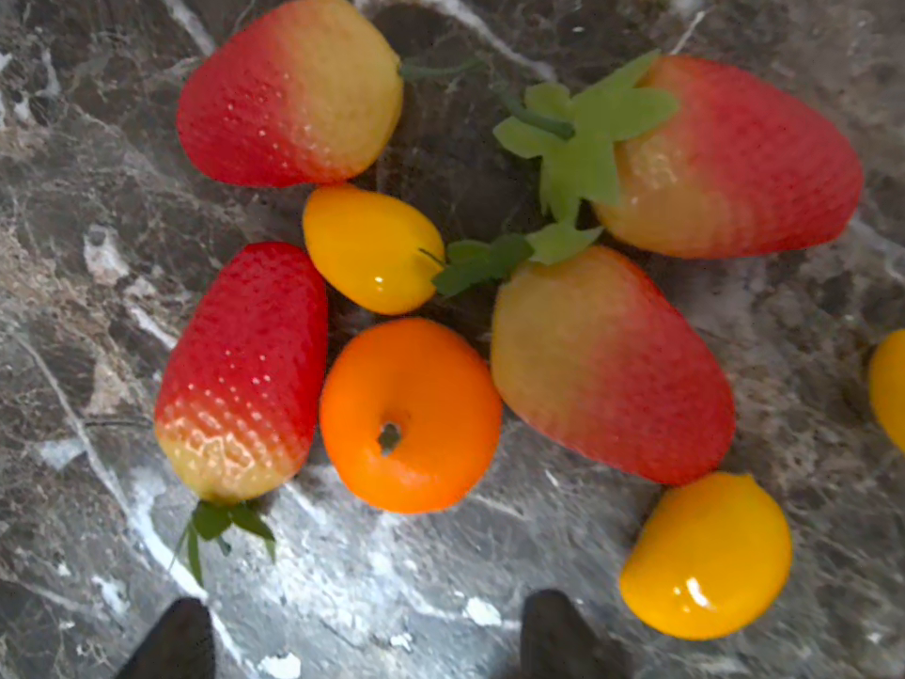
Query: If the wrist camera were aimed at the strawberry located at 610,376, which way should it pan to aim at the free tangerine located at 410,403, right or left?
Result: left
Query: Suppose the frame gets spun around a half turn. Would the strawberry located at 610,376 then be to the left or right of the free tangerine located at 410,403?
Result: left
